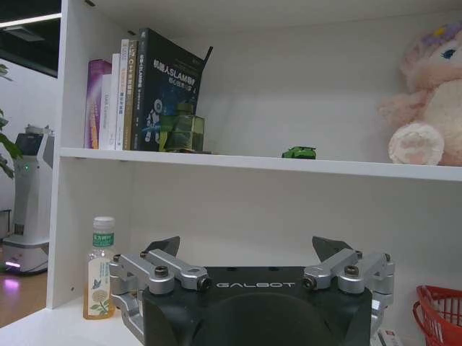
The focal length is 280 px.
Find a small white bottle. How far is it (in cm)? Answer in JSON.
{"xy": [98, 308], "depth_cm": 56.8}
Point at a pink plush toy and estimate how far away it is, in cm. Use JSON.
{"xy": [427, 115], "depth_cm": 47.4}
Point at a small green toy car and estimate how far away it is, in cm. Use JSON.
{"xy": [307, 153], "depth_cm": 46.1}
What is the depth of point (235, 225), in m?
0.710
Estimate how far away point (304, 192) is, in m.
0.654
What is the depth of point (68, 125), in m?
0.604
